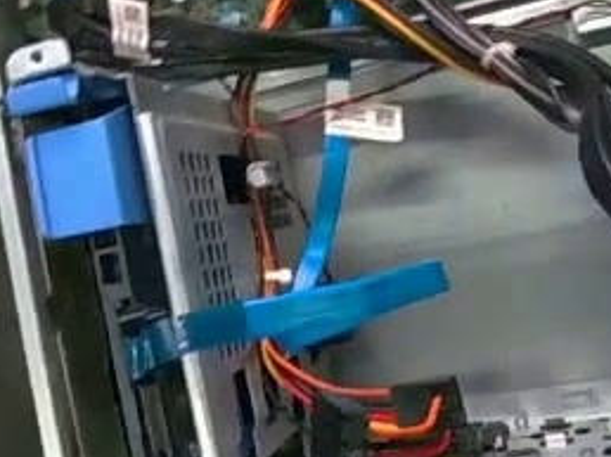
I need to know: is the disk at (126, 306) over 4.6 inches from the camera? Write 1 for yes and 0 for no.
Answer: 1
Give the depth of the point at (446, 22) relative to the camera. I need it in inches.
Answer: 11.3 inches
What is the range offset of the point at (304, 219) behind the point at (474, 453), in inches?
Answer: 4.5 inches
Work out how far the point at (496, 320) is from the camera's viewpoint. I need it in inches.
Answer: 14.2 inches
